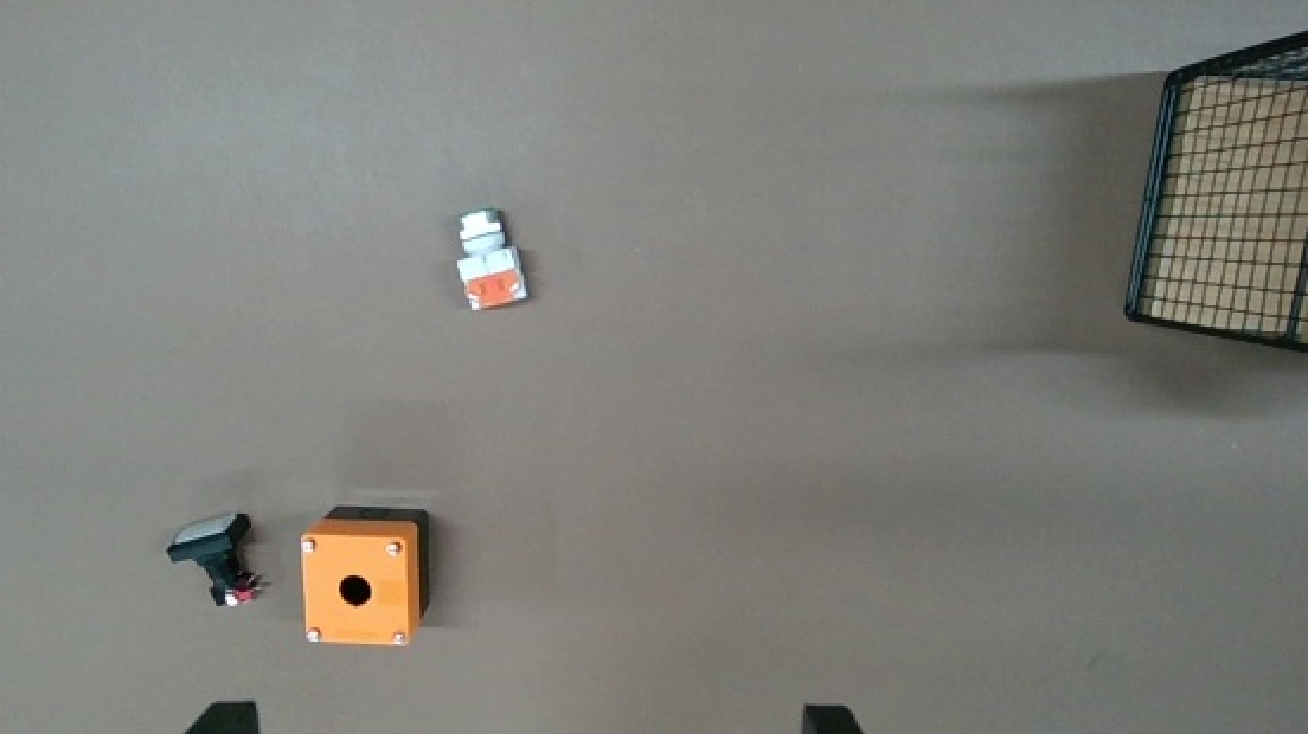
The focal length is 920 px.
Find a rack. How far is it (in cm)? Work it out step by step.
Pixel: (1245, 197)
Edge pixels: (1230, 53), (1230, 337)
Span in pixels = 337 - 53 = 284 px
Real span: about 16.6 cm
Depth = focal length * real span / span in pixels = 920 * 16.6 / 284 = 53.8 cm
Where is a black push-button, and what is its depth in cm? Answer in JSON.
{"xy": [214, 550], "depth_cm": 65.0}
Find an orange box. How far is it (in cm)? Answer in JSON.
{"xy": [361, 578], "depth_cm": 62.3}
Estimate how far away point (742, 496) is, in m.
0.648
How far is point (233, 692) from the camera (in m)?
0.706
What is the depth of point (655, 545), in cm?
66.0
